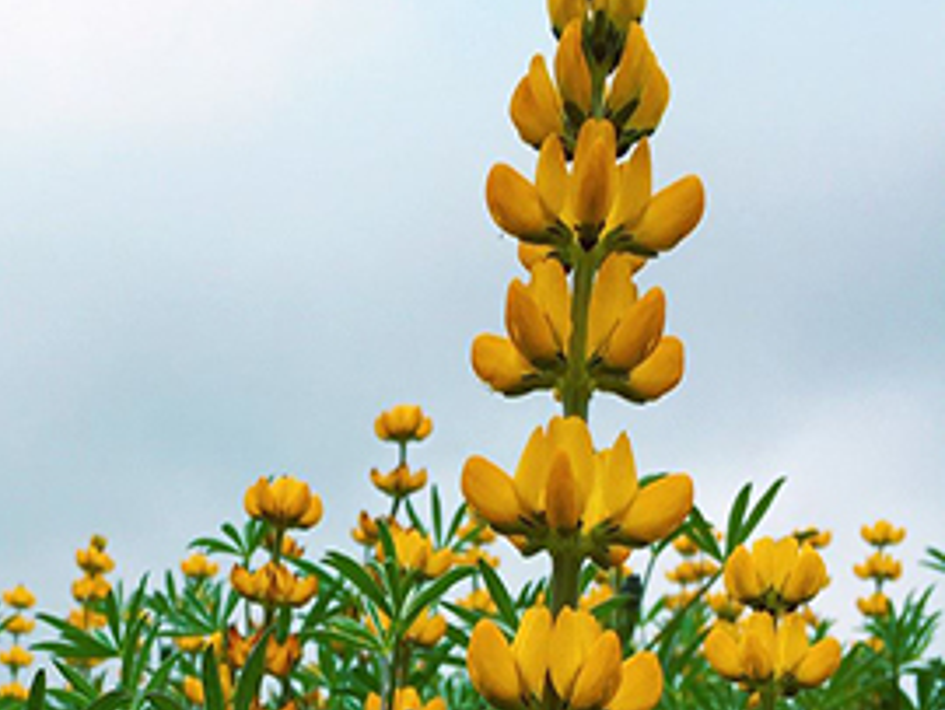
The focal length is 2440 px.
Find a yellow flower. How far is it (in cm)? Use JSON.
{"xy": [575, 494], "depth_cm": 40.7}
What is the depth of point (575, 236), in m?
0.422
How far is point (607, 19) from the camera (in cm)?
43.0
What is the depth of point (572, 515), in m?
0.408
